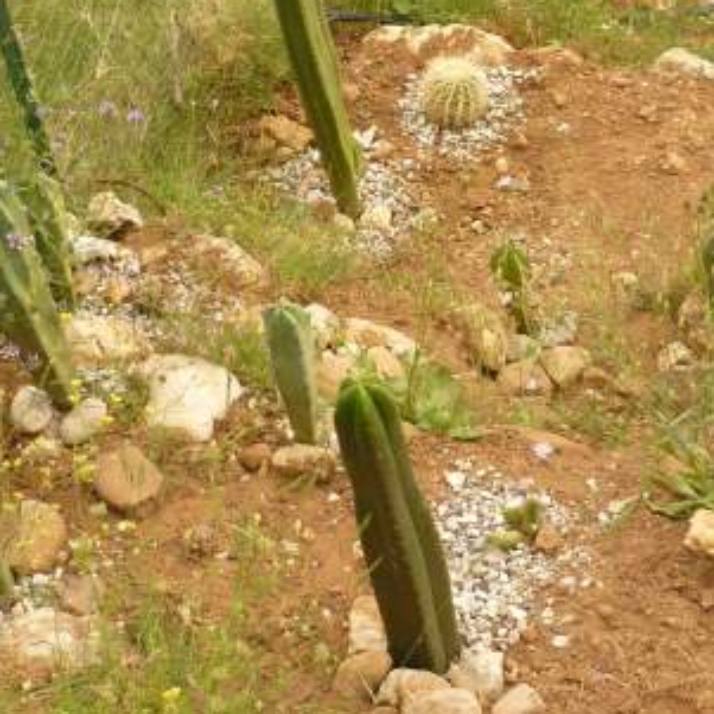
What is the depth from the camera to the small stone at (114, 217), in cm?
415.8
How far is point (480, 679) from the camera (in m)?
2.859
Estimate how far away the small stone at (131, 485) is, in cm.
322.5
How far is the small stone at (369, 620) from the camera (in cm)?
296.3
